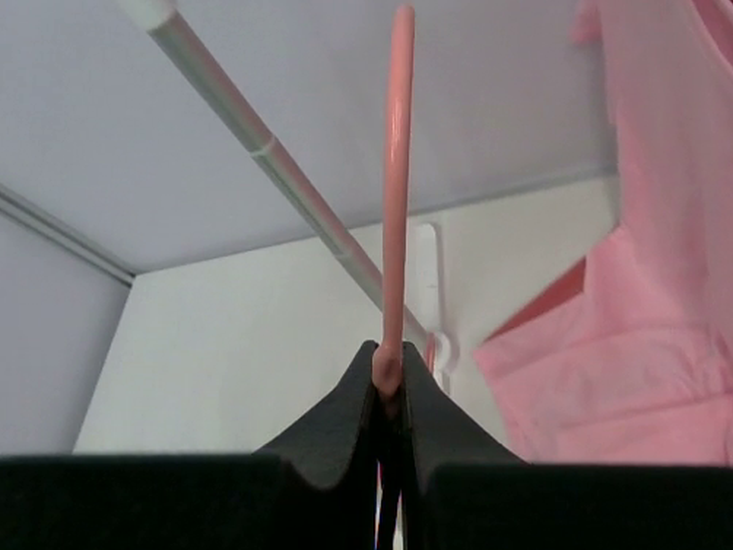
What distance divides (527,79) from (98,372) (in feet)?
2.764

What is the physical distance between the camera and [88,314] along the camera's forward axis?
3.309 feet

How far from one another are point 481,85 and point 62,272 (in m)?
0.757

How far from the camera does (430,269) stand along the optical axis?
0.725m

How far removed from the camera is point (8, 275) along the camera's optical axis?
89.8 centimetres

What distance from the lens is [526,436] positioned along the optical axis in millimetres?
575

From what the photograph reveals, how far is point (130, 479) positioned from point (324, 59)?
618 millimetres

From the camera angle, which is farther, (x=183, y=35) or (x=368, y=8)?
(x=368, y=8)

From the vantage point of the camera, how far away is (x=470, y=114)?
0.647 meters

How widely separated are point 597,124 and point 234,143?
44.1 centimetres

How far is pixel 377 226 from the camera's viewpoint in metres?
0.835

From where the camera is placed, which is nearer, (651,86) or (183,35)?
(183,35)

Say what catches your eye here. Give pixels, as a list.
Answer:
- bare pink hanger (396,178)

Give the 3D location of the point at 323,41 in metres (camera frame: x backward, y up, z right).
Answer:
(-0.586, 0.238, -0.043)

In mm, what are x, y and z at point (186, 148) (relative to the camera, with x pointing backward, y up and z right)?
(-754, 164, -233)

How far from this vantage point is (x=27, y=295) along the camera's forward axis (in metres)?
0.918

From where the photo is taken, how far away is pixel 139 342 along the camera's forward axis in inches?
38.03
